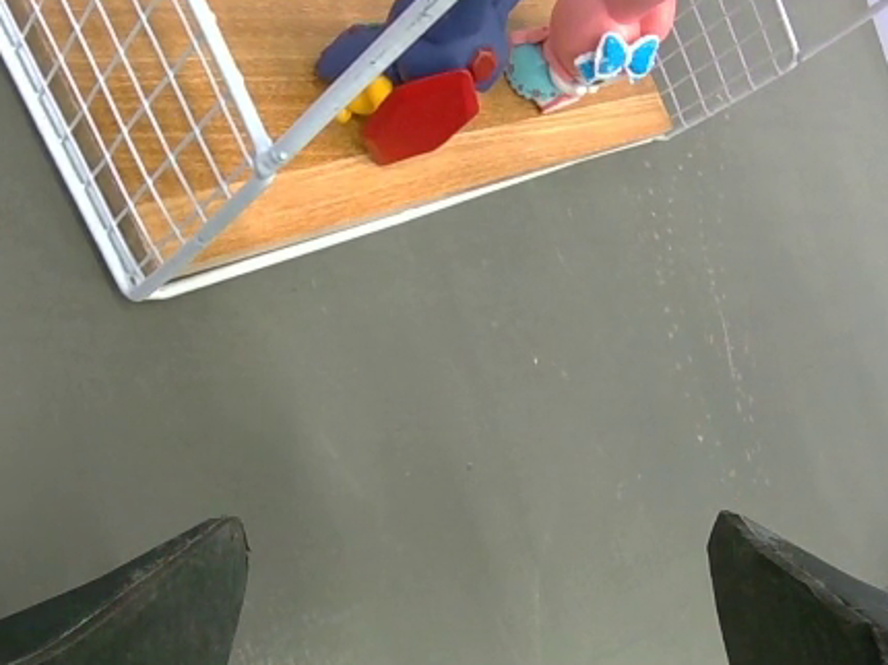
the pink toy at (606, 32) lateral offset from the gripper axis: Right by 5 cm
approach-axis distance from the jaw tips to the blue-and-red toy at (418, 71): 15 cm
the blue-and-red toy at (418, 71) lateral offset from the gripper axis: Left by 2 cm
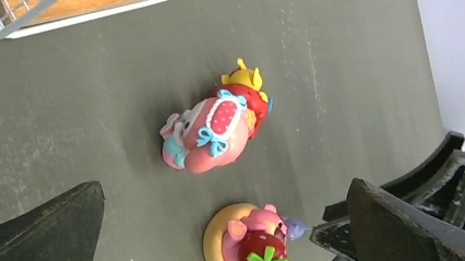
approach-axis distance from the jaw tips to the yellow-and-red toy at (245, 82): 14 cm
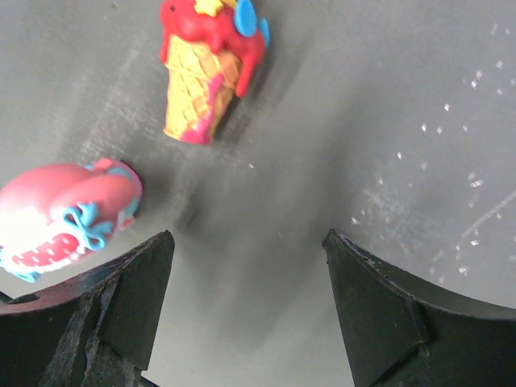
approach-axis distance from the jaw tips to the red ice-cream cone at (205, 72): 3 cm
